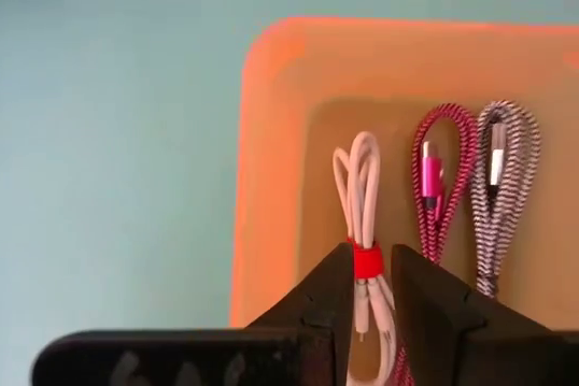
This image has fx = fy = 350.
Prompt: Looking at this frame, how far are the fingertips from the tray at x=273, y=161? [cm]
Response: 9.7 cm.

